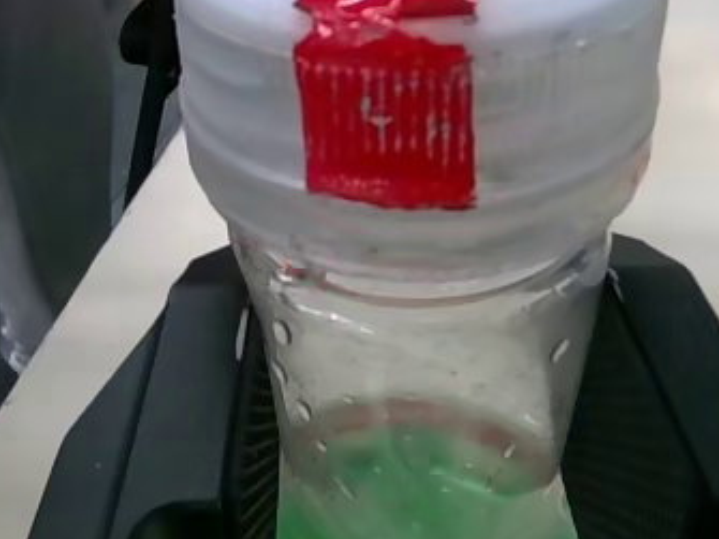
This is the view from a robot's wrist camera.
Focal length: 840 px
> Depth reading at the cap at 417,50? Use a full sentence.
Seen from the camera, the cap at 417,50 lies at a depth of 5.4 centimeters.
> Distance from the cap at 417,50 to the spot at pixel 426,293? Use a full sentence.
As the crow flies, the spot at pixel 426,293 to the cap at 417,50 is 1.9 centimeters.
> The spot at pixel 436,452 — depth? Use a full sentence.
The spot at pixel 436,452 lies at roughly 7.9 centimeters from the camera.
